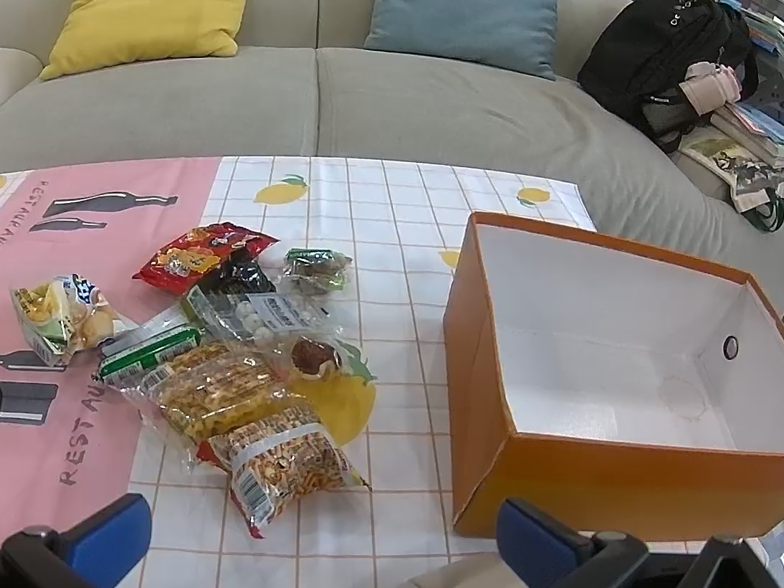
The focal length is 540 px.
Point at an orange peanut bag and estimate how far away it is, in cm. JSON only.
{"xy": [288, 463], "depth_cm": 32.1}
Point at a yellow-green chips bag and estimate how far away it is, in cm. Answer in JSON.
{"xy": [57, 313], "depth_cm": 38.4}
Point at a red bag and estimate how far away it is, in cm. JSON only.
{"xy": [205, 252], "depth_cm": 49.3}
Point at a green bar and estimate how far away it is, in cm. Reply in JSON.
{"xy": [152, 353], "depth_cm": 40.6}
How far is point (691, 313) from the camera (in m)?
0.43
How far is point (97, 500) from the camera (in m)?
0.34
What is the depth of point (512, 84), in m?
0.96
